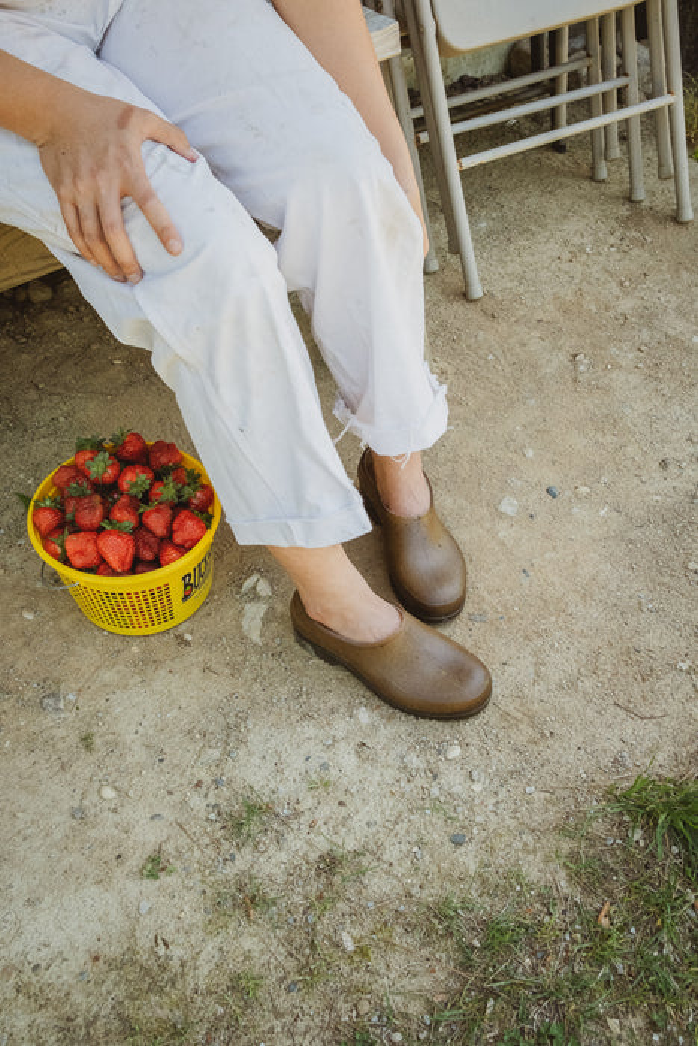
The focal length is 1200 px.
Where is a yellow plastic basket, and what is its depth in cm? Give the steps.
Location: (138, 589)
Opposite edges: (44, 561), (209, 588)
Span in pixels = √((209 - 44)² + (588 - 561)²) = 167 px
Actual span ≈ 20.8 cm
Depth = focal length × actual span / span in pixels = 1200 × 20.8 / 167 = 149.5 cm
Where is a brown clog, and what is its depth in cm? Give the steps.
Location: (405, 665)
Opposite edges: (293, 625), (489, 697)
Span in pixels = √((489 - 293)² + (697 - 625)²) = 209 px
Actual span ≈ 24.6 cm
Depth = focal length × actual span / span in pixels = 1200 × 24.6 / 209 = 141.2 cm
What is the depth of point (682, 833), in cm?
132.7
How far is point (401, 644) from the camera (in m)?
1.417
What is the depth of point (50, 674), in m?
1.530
